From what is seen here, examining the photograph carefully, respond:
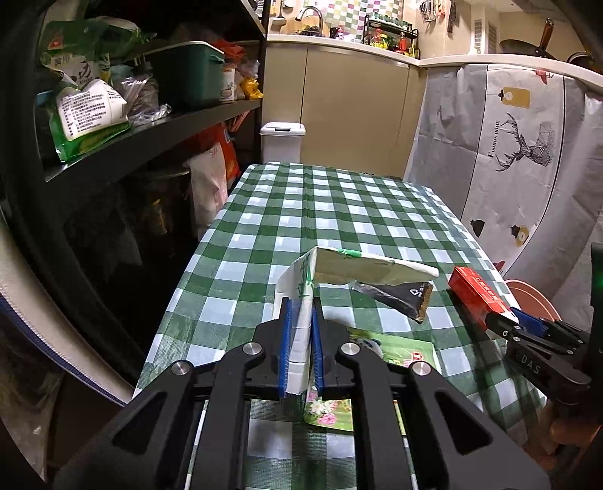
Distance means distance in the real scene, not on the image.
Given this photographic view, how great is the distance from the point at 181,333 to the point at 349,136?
1.23 metres

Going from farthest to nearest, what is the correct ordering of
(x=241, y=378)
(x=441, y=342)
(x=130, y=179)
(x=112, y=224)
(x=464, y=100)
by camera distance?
1. (x=464, y=100)
2. (x=130, y=179)
3. (x=112, y=224)
4. (x=441, y=342)
5. (x=241, y=378)

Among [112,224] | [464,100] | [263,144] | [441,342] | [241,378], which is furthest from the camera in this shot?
[263,144]

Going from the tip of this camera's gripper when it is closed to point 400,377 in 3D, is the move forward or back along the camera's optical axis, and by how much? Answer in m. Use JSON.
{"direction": "back", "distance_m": 0.064}

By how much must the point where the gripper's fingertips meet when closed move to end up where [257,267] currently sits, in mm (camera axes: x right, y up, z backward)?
(-52, 10, -135)

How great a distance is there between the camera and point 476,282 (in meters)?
0.22

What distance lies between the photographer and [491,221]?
54.0 cm

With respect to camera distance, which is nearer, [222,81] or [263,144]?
[222,81]

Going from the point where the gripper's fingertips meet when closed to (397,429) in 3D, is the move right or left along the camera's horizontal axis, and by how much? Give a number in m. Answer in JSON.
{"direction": "right", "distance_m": 0.024}

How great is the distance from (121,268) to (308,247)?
13.27 inches

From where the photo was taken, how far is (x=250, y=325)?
203mm

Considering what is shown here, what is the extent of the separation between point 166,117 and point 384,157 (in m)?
1.19

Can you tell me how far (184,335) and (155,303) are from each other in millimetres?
307

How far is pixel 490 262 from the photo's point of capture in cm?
31.7

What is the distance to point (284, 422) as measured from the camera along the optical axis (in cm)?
13.3

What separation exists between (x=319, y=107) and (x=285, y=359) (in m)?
1.23

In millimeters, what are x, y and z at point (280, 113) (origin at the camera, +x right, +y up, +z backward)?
(-114, 679, -1052)

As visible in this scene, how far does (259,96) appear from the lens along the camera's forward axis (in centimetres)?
94.4

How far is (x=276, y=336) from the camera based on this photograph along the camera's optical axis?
8.7 cm

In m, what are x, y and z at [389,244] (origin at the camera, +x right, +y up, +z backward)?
(0.129, 0.001, -0.328)

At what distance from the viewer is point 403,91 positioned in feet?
3.14

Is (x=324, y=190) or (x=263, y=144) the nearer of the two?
(x=324, y=190)

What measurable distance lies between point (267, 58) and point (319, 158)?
2.050 feet

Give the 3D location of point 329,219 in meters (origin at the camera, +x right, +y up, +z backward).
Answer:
(0.043, 0.041, -0.366)

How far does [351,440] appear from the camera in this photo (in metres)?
0.12

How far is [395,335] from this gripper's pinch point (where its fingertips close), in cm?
12.6

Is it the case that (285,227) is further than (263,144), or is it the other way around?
(263,144)
